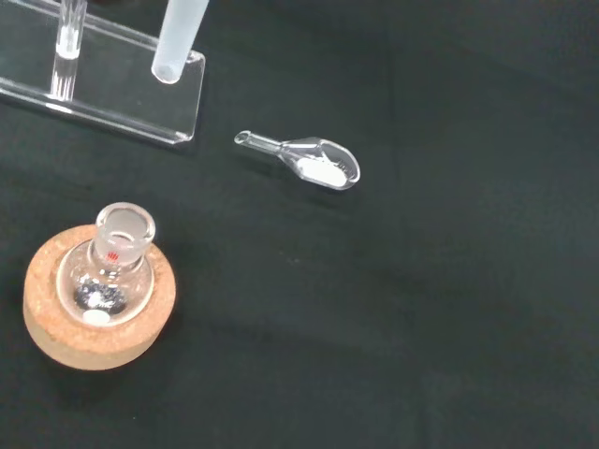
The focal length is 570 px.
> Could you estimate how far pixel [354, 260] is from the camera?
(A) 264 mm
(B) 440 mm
(B)
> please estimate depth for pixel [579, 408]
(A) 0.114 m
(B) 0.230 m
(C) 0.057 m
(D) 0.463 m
(D)
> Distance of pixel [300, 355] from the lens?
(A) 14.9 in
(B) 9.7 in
(A)
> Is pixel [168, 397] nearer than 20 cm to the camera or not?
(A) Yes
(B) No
(B)
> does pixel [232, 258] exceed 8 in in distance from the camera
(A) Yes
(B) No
(A)
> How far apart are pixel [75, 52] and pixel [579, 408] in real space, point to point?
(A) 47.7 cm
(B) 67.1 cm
(A)
